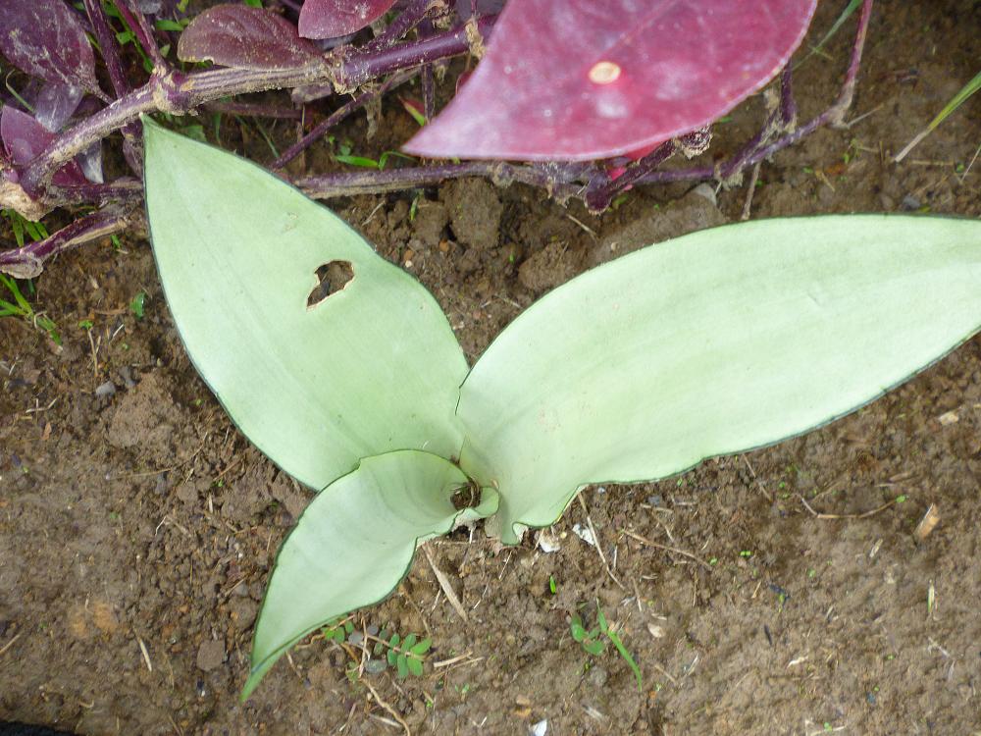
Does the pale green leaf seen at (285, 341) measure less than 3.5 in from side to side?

yes

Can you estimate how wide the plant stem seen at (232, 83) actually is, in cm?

0.8 cm

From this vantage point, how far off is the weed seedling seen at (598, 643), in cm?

46.0 cm

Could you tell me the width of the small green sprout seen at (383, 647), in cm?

1.7 cm

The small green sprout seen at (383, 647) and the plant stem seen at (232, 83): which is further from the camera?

the small green sprout

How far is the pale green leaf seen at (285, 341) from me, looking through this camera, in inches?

14.2 in

